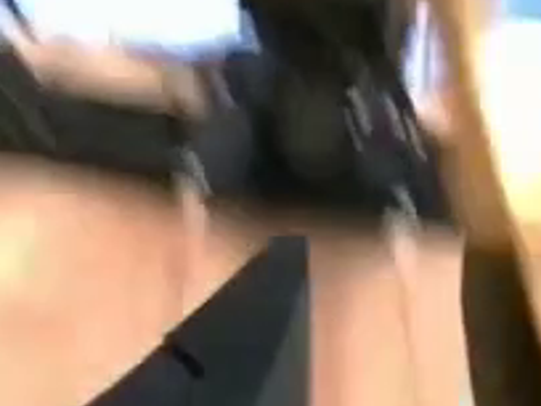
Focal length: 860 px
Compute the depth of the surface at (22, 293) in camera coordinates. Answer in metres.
roughly 0.38 metres
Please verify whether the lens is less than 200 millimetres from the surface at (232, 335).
yes
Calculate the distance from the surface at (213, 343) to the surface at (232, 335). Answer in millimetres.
roughly 2 millimetres
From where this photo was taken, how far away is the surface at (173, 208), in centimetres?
roughly 46 centimetres
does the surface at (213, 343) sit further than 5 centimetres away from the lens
yes
